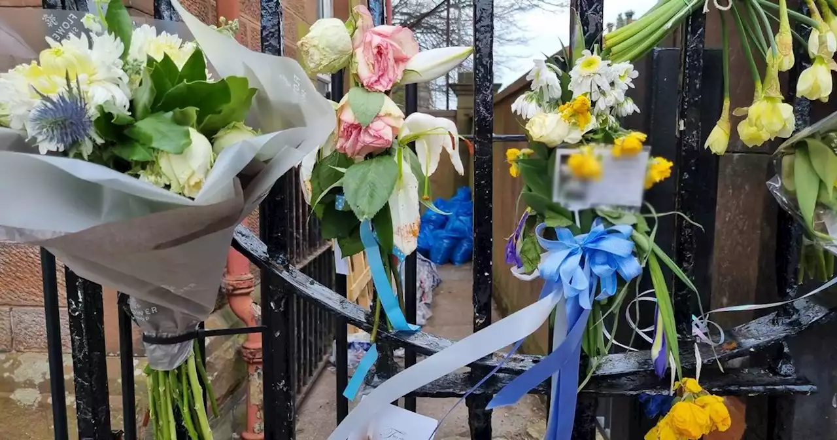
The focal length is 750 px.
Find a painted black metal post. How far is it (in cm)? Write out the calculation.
Pixel: (411, 257)
Endpoints: (409, 408), (411, 84)
Apparent size = sqrt((411 - 409)^2 + (408 - 84)^2) = 324 px
Actual size: about 42.6 cm
Depth = focal length * actual size / apparent size = 750 * 42.6 / 324 = 98.6 cm
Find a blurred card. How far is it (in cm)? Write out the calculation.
Pixel: (603, 188)
Endpoints: (552, 186), (645, 177)
Apparent size = sqrt((645 - 552)^2 + (186 - 177)^2) = 93 px
Actual size: about 9.1 cm
Depth = focal length * actual size / apparent size = 750 * 9.1 / 93 = 73.4 cm
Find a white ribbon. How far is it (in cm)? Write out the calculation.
Pixel: (447, 362)
Endpoints: (328, 436), (561, 296)
Apparent size = sqrt((561 - 328)^2 + (436 - 296)^2) = 272 px
Actual size: about 29.8 cm
Depth = focal length * actual size / apparent size = 750 * 29.8 / 272 = 82.2 cm
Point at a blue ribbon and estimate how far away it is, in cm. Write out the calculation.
Pixel: (383, 281)
Endpoints: (361, 222), (402, 331)
Apparent size = sqrt((402 - 361)^2 + (331 - 222)^2) = 116 px
Actual size: about 12.9 cm
Depth = focal length * actual size / apparent size = 750 * 12.9 / 116 = 83.4 cm
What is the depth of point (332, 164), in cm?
82.6
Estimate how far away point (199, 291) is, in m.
0.835
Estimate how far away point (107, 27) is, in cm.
76.6
